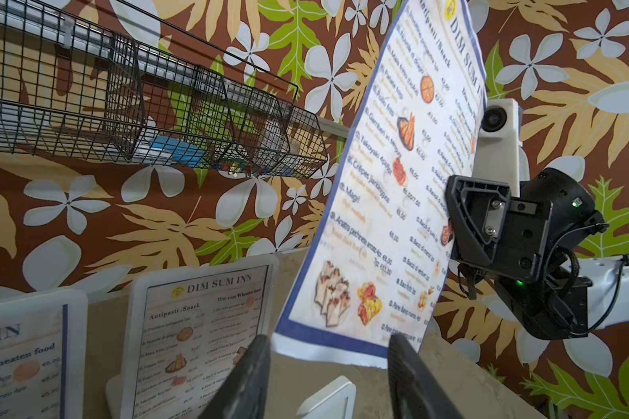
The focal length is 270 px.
To approach the menu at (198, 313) from its side facing away from the gripper, should you come in from the left or right, in the camera's view?
left
If a tape measure were stretched from the menu to the menus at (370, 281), which way would it unroll in the image, left or right?
right
With only the camera's flash as light, would the menu receive less flash light than the menus?
yes
To get the menus sharp after focusing on the menu, would the focus have to move farther out?
no
